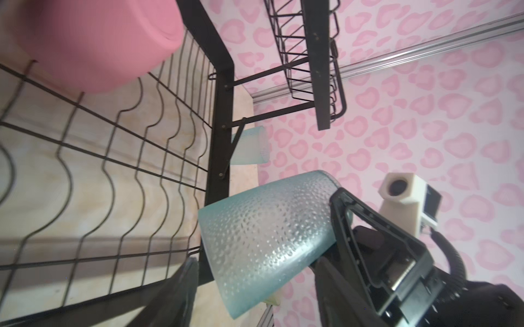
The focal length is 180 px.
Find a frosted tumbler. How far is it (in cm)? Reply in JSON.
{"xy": [266, 229], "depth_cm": 12.6}
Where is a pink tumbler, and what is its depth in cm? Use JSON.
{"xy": [97, 43], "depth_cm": 13.1}
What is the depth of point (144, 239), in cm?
23.0
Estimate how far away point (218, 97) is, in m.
0.406
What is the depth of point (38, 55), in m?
0.144
